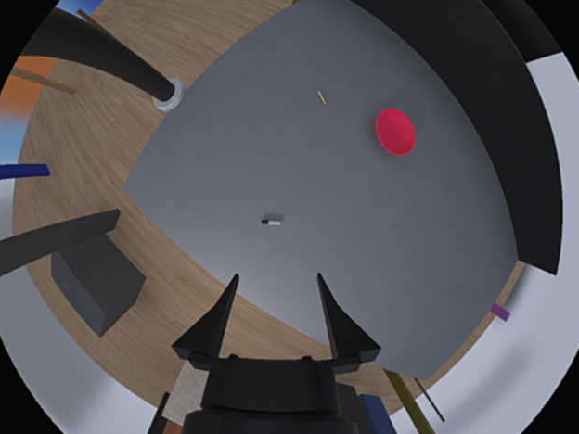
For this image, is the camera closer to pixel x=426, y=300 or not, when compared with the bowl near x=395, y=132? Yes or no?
No.
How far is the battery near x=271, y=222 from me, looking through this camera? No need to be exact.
About 18 inches.
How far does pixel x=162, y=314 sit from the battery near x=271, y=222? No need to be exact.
About 70 inches.
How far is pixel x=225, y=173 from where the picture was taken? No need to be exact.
About 17 inches.
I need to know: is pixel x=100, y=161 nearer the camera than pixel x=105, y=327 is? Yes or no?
No.
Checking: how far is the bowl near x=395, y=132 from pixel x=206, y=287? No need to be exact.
About 61 inches.
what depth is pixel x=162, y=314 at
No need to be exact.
About 56 inches.
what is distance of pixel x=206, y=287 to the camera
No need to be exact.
About 55 inches.
